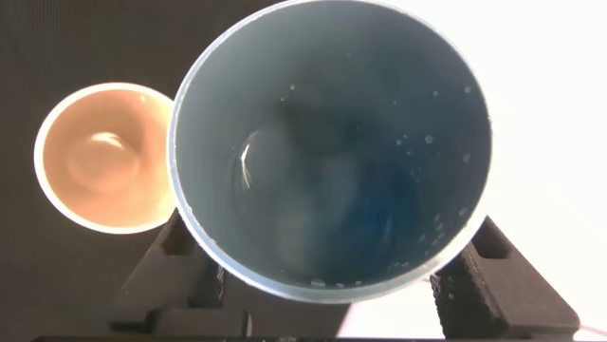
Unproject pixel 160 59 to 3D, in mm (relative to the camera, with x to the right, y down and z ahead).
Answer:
(-122, -100, 266)

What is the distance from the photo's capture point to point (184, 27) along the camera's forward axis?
279 mm

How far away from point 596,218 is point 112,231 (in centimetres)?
56.0

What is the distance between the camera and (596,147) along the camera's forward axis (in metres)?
0.403

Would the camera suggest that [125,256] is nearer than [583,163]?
Yes

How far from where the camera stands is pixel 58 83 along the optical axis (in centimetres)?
22.1

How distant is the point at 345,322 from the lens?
1.364 ft

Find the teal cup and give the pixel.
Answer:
(331, 147)

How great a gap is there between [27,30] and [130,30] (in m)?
0.066

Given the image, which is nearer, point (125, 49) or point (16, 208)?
point (16, 208)

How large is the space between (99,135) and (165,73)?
0.078m

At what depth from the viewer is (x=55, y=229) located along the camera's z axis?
22.2 cm

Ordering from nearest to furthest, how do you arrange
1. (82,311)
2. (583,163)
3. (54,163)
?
(54,163), (82,311), (583,163)

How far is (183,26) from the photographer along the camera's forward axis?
27.9 cm

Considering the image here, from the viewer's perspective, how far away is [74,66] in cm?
22.7

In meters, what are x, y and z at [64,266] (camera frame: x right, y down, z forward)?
(-0.175, 0.068, 0.225)

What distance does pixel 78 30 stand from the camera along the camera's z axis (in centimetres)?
22.8

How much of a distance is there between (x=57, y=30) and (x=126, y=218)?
154mm
